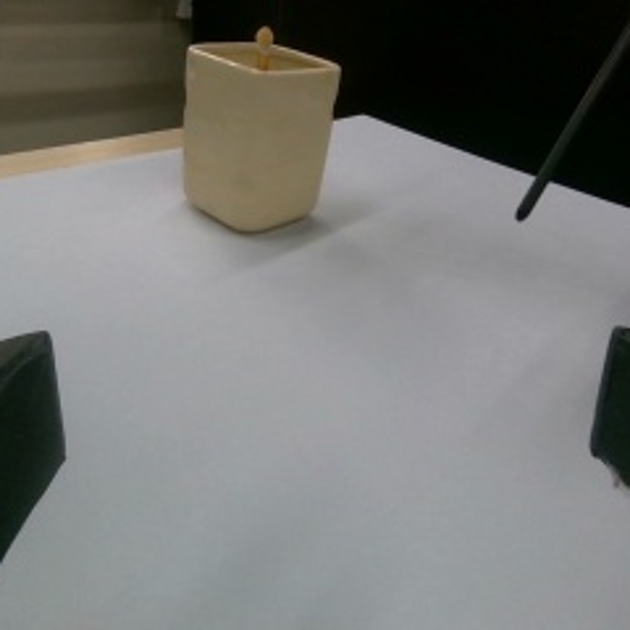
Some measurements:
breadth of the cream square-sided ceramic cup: 9.6 cm.
